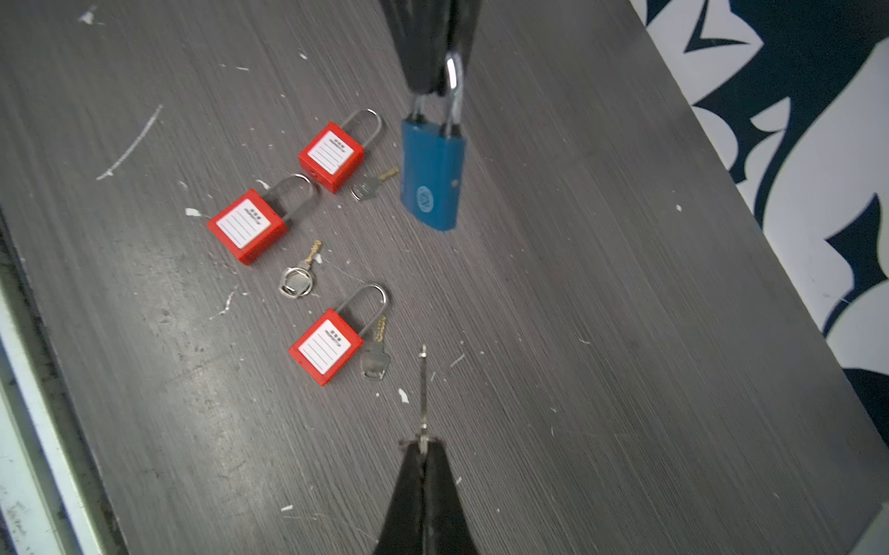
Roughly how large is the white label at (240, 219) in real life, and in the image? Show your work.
Actual size ≈ 2.8 cm
Endpoints: (232, 209), (255, 237)
Apparent size = √((255 − 232)² + (237 − 209)²) = 36 px
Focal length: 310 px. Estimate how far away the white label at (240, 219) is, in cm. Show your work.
Depth = focal length × actual size / apparent size = 310 × 2.8 / 36 = 24.1 cm
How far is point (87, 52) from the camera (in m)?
0.269
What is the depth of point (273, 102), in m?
0.296
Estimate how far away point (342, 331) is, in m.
0.250
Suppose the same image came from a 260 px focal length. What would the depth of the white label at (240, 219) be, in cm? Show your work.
Depth = focal length × actual size / apparent size = 260 × 2.8 / 36 = 20.2 cm
